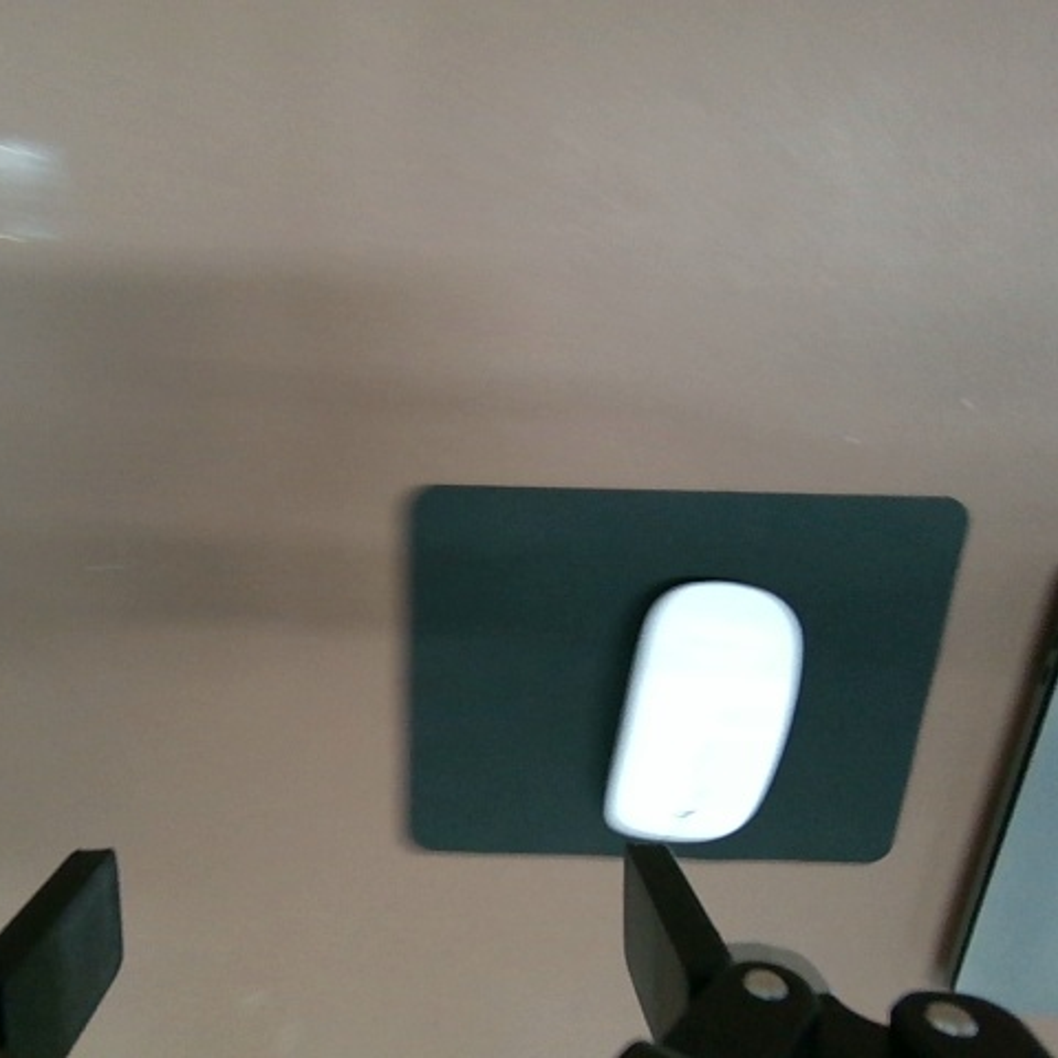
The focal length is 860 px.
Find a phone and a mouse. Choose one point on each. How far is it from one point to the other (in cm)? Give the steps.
Phone: pixel (1048, 926), depth ≈ 36.3 cm
Mouse: pixel (715, 677), depth ≈ 32.5 cm
Difference across the image ≈ 19.3 cm
Depth difference = 36.3 - 32.5 = 3.8 cm
Straight-line distance = sqrt(difference across the image^2 + depth difference^2) = sqrt(19.3^2 + 3.8^2) = 19.7 cm
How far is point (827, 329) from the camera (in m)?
0.29
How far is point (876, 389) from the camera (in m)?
0.29
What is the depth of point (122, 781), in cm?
35.8
